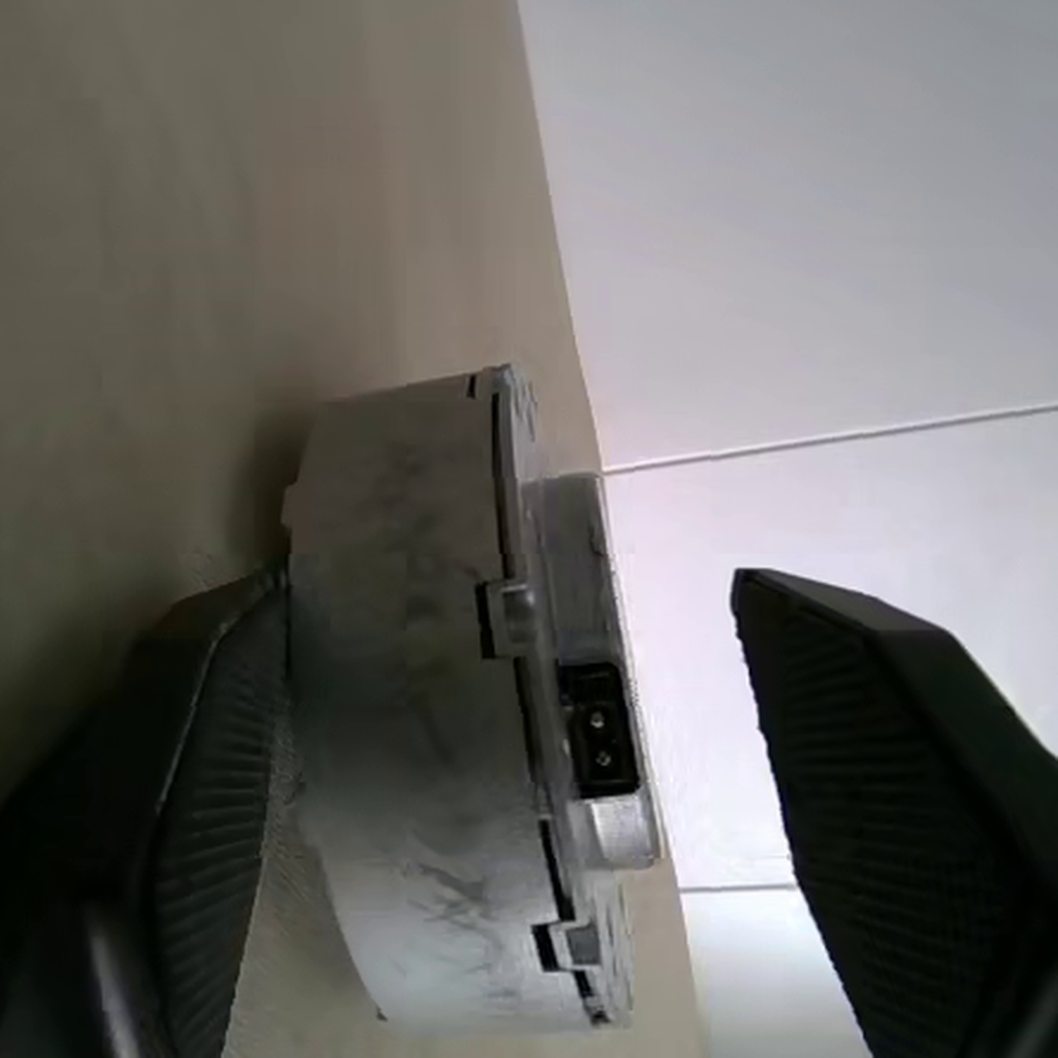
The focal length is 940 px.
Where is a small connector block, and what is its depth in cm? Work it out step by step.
Position in the image: (595, 742)
Edges: (588, 663), (610, 795)
Size in pixels = sqrt((610 - 588)^2 + (795 - 663)^2) = 134 px
Actual size: about 1.5 cm
Distance = focal length * actual size / size in pixels = 940 * 1.5 / 134 = 10.5 cm
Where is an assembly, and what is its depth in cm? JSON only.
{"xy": [445, 754], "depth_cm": 10.0}
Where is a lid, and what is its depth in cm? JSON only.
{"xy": [381, 728], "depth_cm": 10.2}
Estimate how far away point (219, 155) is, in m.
0.12
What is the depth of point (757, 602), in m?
0.10
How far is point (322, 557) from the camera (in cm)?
10.7
